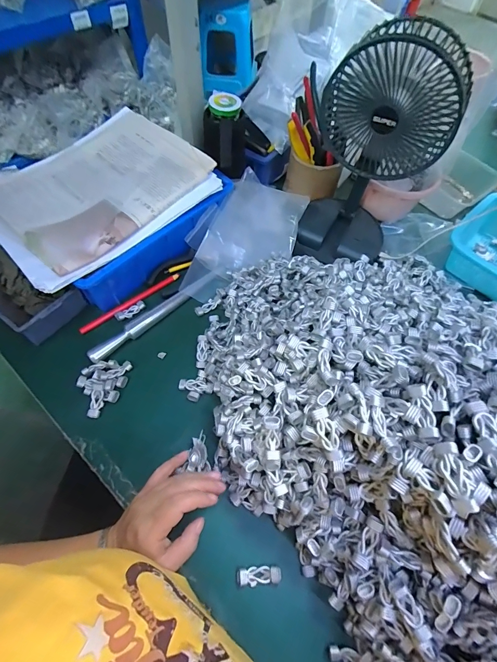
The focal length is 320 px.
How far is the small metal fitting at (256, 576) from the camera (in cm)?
33.9
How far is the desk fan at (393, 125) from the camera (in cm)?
47.1
